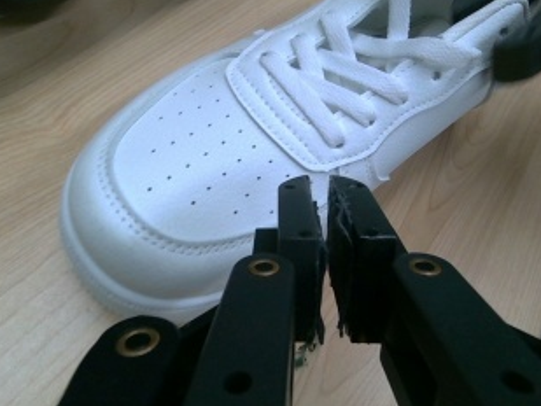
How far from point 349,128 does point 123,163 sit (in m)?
0.08

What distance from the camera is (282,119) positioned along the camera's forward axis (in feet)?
0.45

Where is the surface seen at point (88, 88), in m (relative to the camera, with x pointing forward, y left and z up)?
(0.197, 0.093, 0.059)

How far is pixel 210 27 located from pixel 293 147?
152mm

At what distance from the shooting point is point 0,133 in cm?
17.4

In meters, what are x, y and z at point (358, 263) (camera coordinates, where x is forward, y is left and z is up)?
(0.077, -0.018, -0.012)

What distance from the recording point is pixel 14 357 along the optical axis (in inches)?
5.57

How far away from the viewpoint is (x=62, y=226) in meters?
0.14

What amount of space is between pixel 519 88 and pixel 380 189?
7.86 inches

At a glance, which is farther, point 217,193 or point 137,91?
point 137,91

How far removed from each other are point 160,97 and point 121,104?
0.07 meters

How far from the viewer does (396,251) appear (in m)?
0.08

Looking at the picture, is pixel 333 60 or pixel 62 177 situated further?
pixel 62 177

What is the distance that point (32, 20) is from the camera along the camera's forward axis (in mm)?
204

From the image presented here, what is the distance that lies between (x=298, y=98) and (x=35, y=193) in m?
0.12

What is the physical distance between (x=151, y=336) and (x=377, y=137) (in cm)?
10.6

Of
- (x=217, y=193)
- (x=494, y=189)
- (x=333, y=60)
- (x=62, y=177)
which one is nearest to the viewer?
(x=217, y=193)

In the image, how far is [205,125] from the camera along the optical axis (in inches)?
5.37

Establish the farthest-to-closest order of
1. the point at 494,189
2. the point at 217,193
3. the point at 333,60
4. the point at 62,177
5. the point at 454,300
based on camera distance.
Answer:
the point at 494,189, the point at 62,177, the point at 333,60, the point at 217,193, the point at 454,300

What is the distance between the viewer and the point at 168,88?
144 millimetres

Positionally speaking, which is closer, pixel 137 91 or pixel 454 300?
pixel 454 300

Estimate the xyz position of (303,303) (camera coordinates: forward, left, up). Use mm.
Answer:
(78, -7, -21)

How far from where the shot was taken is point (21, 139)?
17.6 centimetres
